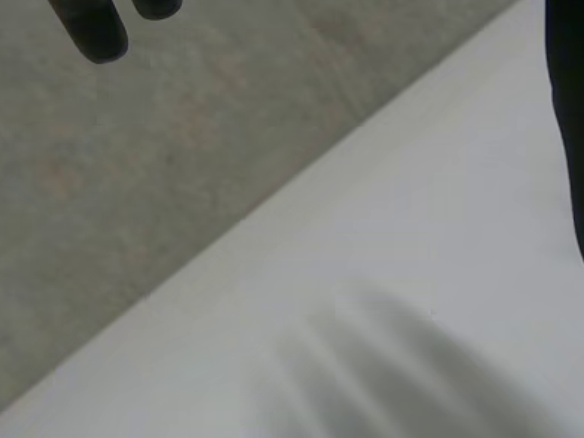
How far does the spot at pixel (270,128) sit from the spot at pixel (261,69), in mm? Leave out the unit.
66
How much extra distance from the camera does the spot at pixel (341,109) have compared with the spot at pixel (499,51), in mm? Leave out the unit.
96
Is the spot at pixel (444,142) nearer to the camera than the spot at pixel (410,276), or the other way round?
spot at pixel (410,276)
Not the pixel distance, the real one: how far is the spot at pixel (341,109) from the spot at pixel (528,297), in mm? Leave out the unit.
458
